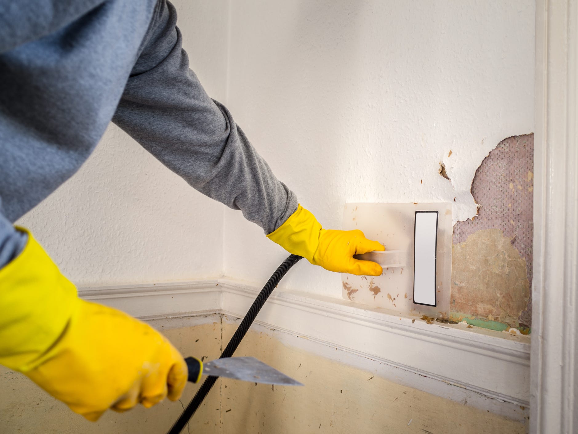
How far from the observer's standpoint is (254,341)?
1271mm

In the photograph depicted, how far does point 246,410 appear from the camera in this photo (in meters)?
1.28

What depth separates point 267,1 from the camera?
126 centimetres

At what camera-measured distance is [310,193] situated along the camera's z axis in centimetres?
112

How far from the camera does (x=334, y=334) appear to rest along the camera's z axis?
1.01 m

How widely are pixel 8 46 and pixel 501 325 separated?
912 millimetres

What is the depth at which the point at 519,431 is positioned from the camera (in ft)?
2.26

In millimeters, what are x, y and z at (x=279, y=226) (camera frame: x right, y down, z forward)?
(-25, 26, 921)

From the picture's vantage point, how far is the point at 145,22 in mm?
534

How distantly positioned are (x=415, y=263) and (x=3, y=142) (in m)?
0.80

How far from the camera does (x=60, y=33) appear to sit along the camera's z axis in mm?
454

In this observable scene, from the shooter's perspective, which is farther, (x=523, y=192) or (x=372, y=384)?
(x=372, y=384)

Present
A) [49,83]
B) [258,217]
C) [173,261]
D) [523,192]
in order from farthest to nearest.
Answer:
[173,261], [258,217], [523,192], [49,83]

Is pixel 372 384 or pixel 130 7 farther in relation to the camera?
pixel 372 384

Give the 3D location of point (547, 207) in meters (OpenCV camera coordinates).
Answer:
(0.44, -0.02, 0.61)

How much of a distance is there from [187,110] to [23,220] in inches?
27.5

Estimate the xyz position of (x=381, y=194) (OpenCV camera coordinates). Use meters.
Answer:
(0.24, -0.06, 0.94)

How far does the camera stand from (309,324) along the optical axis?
1.08 meters

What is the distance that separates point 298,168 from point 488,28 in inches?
24.3

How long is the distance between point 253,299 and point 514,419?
2.65 ft

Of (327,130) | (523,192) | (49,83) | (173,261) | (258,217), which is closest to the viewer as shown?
(49,83)

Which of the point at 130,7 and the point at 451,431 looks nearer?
the point at 130,7

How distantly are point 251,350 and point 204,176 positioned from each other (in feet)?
2.48
